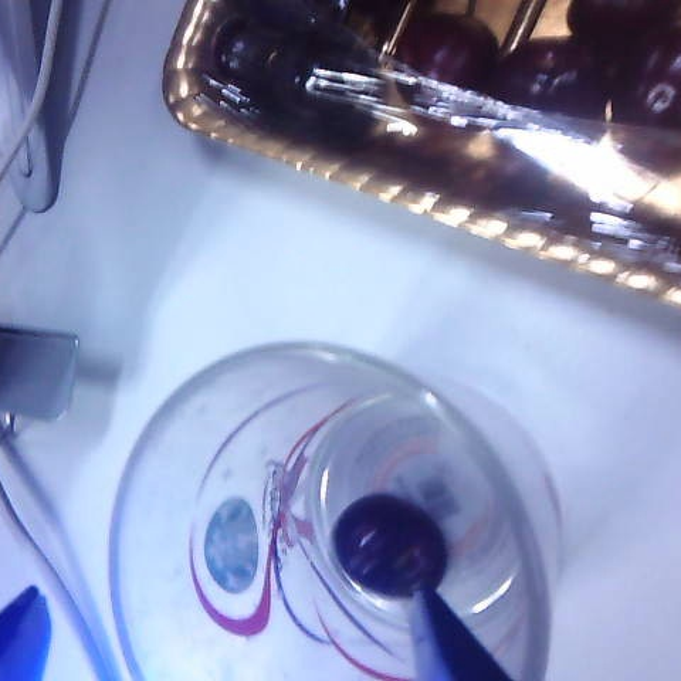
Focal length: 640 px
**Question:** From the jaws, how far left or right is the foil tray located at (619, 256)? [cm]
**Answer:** Probably 8.3 centimetres to the right.

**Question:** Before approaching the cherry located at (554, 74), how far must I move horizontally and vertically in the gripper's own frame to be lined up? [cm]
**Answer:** You'd move 7.1 centimetres to the right and 5.4 centimetres up.

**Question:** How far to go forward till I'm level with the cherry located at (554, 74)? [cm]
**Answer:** Roughly 10.8 centimetres ahead of the tips.

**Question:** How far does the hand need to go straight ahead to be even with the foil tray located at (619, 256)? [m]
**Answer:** 0.078 metres in the pointing direction.

